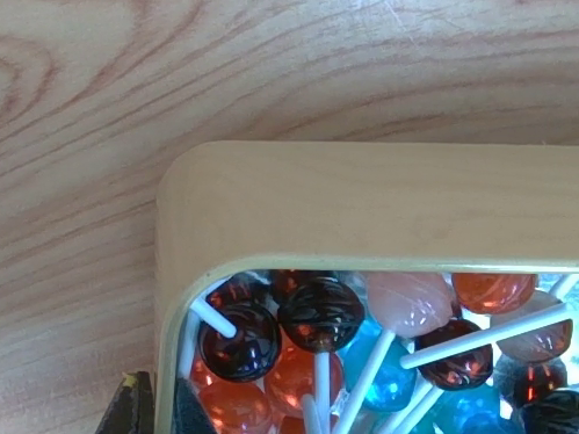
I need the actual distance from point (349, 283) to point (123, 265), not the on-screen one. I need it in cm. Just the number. 4.6
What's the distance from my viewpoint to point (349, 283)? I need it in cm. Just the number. 14.9
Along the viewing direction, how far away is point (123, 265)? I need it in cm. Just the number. 15.5
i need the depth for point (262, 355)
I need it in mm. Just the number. 141
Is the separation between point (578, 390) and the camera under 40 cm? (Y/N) Y.
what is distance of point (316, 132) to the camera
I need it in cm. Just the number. 15.5
